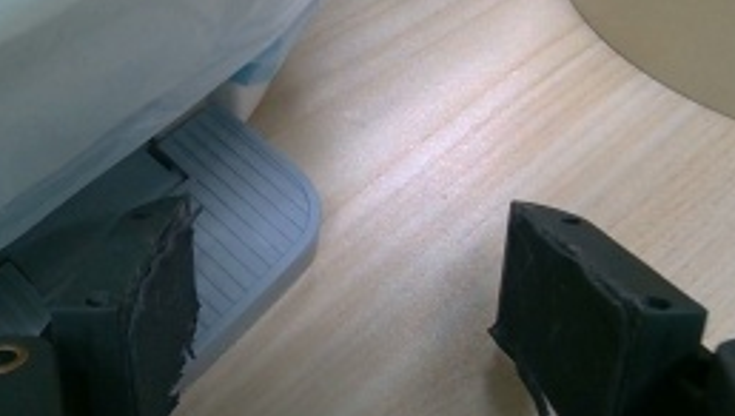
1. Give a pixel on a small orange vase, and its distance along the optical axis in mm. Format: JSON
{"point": null, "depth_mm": null}
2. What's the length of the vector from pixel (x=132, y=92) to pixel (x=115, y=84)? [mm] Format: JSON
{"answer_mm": 5}
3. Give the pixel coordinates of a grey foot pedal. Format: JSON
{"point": [246, 212]}
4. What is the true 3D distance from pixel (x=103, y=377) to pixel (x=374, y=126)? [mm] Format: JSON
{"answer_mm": 94}
